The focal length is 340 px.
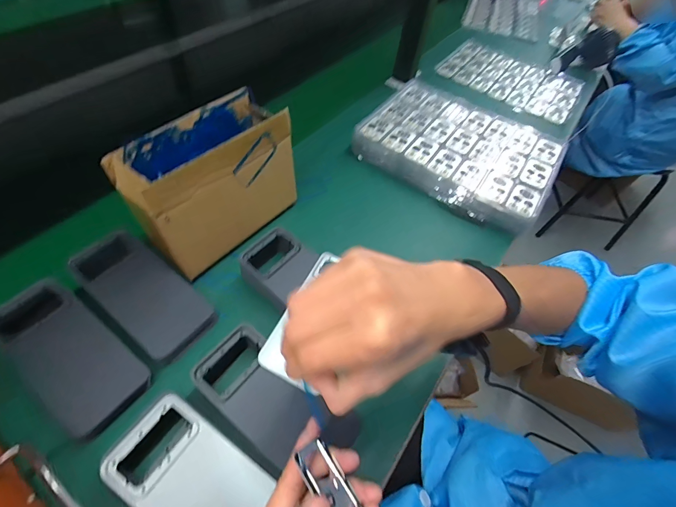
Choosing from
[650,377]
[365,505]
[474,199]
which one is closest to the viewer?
[365,505]

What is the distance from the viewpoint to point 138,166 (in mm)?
359

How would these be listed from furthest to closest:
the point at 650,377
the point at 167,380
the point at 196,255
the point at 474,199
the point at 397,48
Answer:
the point at 397,48, the point at 474,199, the point at 196,255, the point at 167,380, the point at 650,377

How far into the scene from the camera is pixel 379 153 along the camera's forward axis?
559 mm

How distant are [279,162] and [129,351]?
273 mm

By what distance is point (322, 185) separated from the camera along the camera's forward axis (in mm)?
592

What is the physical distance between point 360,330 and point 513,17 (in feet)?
4.064

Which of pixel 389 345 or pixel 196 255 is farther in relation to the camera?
pixel 196 255

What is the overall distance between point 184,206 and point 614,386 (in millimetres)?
442

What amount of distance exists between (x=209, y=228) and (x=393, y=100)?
1.420 feet

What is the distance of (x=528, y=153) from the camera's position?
0.569 metres

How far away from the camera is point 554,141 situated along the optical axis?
0.597m

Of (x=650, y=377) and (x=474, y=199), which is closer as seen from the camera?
(x=650, y=377)

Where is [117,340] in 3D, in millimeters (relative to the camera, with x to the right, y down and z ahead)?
(-231, 91, 354)

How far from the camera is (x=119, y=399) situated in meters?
0.327

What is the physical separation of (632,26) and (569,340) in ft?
3.482

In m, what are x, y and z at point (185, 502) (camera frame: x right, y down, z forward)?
(-0.123, 0.201, 0.273)

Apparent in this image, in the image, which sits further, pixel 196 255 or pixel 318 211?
pixel 318 211

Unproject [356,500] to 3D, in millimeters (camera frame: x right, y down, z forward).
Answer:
(13, 171, 234)

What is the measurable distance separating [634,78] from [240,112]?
3.871ft

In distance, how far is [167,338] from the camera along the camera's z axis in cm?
36.3

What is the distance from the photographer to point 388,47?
0.717 meters

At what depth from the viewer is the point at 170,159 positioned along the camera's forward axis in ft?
1.275
